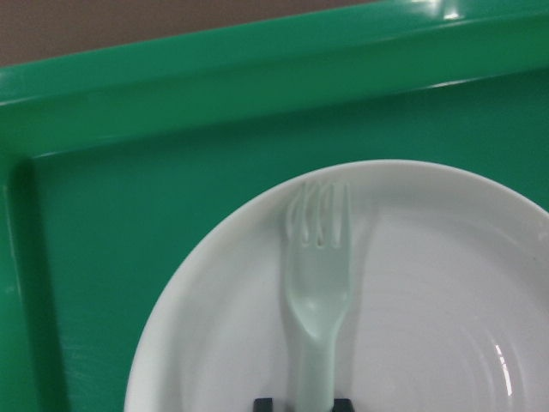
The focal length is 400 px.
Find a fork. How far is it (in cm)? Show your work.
Position in the image: (317, 279)
Opposite edges: (286, 297), (350, 297)
Size in pixels = 350 - 286 = 64 px
True size ≈ 2.4 cm
Distance = focal length · true size / size in pixels = 400 · 2.4 / 64 = 15.0 cm
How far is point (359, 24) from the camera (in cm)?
13.4
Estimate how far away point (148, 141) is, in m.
0.16
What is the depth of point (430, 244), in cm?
15.3
